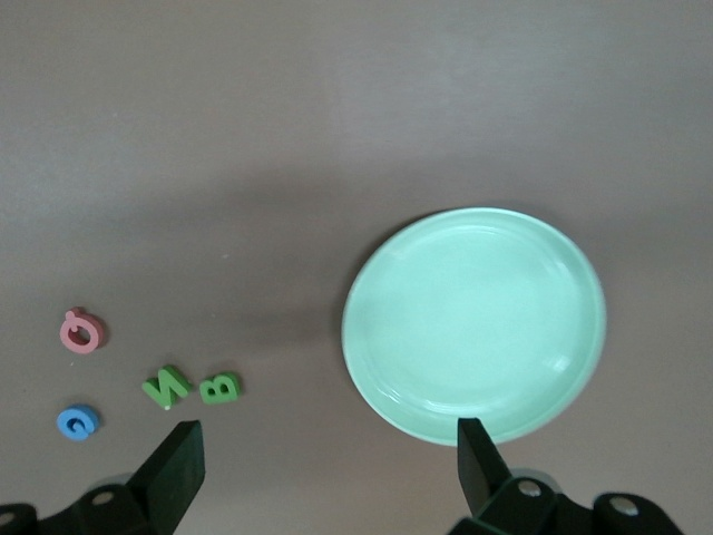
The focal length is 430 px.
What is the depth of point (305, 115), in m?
0.312
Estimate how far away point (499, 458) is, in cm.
12.0
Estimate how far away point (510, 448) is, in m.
0.389
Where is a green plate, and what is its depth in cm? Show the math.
Location: (476, 317)
Opposite edges: (342, 332), (604, 319)
Size in the image = √((604 − 342)² + (332 − 319)²) = 262 px
Real size ≈ 19.9 cm
Depth = focal length × real size ÷ size in the image = 430 × 19.9 ÷ 262 = 32.7 cm
